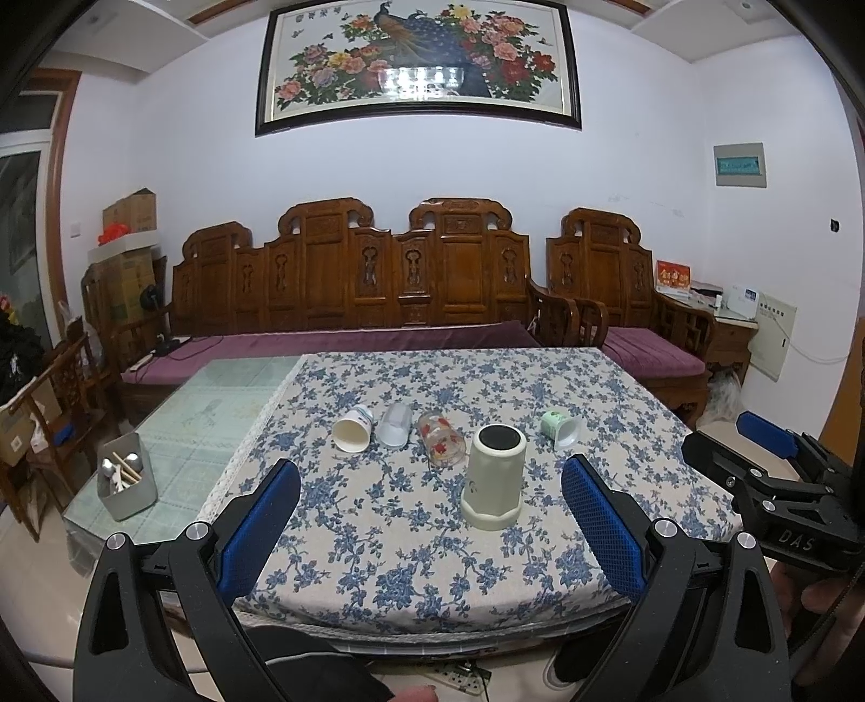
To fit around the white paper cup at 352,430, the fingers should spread 0.069 m.
